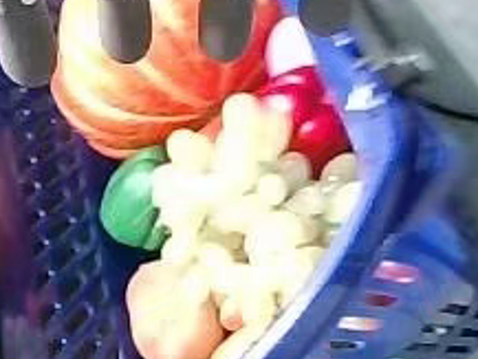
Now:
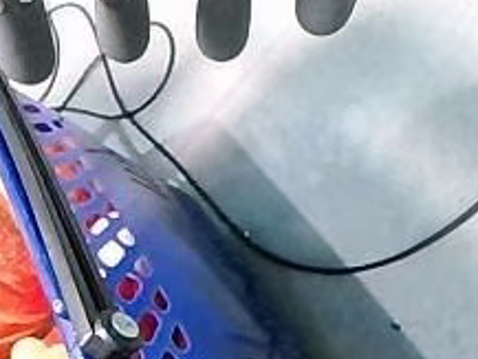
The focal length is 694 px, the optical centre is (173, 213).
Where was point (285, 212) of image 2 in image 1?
[445, 54]
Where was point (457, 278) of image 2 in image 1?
out of view
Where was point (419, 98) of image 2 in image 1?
out of view
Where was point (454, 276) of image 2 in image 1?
out of view
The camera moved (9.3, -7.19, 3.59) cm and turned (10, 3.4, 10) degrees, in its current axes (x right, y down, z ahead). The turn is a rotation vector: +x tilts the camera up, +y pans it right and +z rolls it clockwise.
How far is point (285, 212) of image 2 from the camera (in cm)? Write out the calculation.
Same point in image 1: (445, 54)
Lens distortion: small
With the camera's turn undone = (445, 54) rotated by (-10, -3.4, -10) degrees = (372, 140)
Disparity in x = 372 - 285 = 87 px
Pixels from centre = 372 - 173 = 199 px
Depth = (focal length × move right - pixels from centre × move ahead) / disparity = (694 × 9.3 - 199 × 3.59) / 87 = (6454.2 - 714.41) / 87 = 5739.79 / 87 = 66.0 cm
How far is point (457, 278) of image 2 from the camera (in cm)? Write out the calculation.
Same point in image 1: out of view, so can't triangulate
Depth by eye ≈ 55.5 cm
